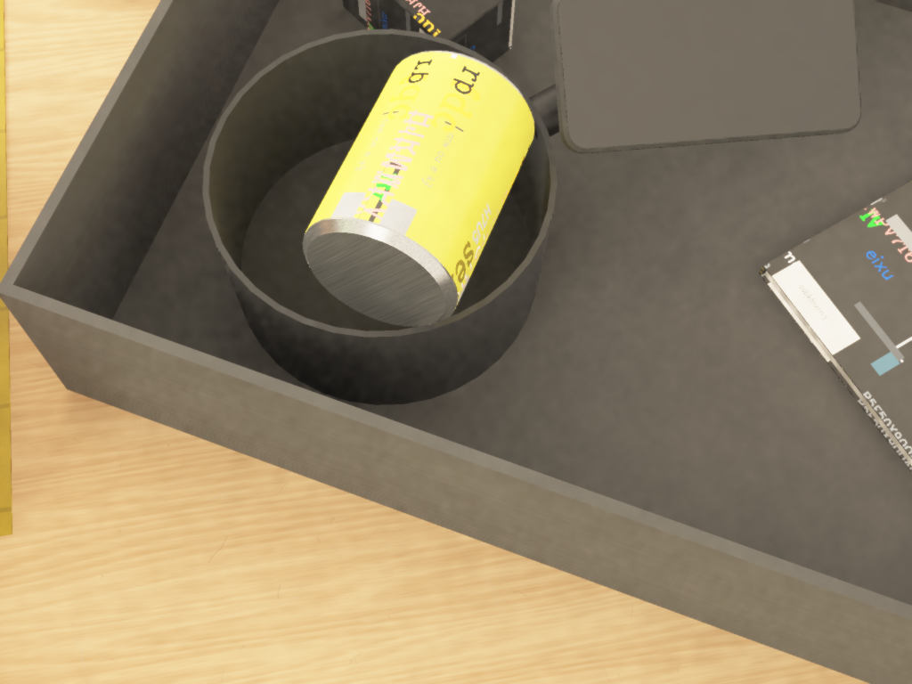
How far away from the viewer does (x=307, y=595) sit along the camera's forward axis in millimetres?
651

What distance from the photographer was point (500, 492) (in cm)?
57.6

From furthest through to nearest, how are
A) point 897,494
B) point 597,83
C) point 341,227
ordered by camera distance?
point 897,494, point 597,83, point 341,227

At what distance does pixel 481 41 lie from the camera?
2.431 ft

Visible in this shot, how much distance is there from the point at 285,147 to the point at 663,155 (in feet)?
0.70

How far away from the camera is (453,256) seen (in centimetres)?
56.4

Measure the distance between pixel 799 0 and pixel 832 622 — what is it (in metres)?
0.30

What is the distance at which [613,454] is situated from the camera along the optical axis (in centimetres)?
67.8

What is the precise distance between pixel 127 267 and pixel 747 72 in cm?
33.5

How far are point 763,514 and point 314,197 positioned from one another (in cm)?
29.5

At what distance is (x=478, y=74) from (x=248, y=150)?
0.492 feet

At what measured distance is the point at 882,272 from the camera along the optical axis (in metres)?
0.71

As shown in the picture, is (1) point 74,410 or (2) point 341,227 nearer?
(2) point 341,227

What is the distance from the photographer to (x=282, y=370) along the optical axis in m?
0.69

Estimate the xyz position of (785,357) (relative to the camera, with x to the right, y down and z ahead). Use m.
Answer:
(0.175, 0.008, 0.700)

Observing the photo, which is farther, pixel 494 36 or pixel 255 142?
pixel 494 36

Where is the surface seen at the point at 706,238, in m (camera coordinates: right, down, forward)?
(0.138, -0.057, 0.728)

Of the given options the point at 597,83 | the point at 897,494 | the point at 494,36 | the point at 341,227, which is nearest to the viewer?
the point at 341,227

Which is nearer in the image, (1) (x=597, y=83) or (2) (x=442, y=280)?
(2) (x=442, y=280)

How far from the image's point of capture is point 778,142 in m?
0.75

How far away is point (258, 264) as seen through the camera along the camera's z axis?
2.344 ft

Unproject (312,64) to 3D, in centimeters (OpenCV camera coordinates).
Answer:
(-7.4, -14.2, 67.3)

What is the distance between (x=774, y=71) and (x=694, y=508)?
0.22 meters
